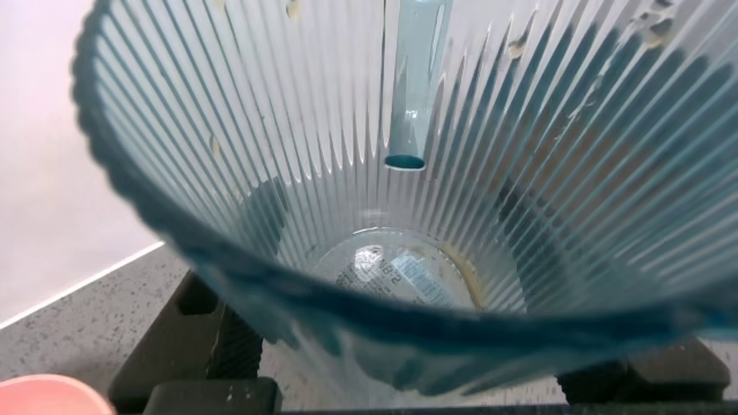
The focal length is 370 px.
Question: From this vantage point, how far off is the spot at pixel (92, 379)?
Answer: Approximately 27.2 centimeters.

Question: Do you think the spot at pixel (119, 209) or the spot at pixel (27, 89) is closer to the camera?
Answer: That's the spot at pixel (27, 89).

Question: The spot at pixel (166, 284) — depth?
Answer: I'd estimate 31.0 centimeters.

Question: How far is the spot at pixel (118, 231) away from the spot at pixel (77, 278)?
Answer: Approximately 5.8 centimeters.

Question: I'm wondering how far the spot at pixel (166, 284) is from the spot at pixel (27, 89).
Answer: 16.6 centimeters or so.

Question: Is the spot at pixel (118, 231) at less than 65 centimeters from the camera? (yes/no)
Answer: Yes

